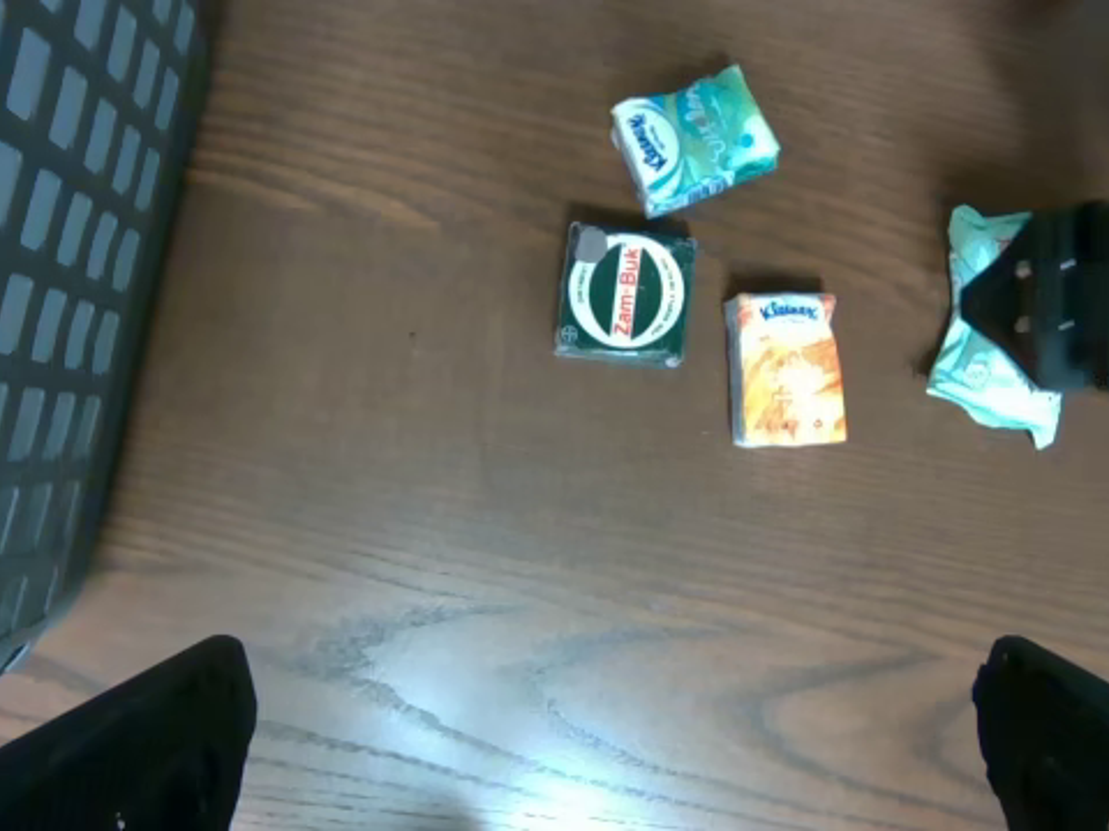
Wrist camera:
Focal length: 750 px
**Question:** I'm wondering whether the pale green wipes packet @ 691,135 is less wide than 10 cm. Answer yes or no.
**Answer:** yes

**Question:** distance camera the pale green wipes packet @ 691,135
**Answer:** 35.7 cm.

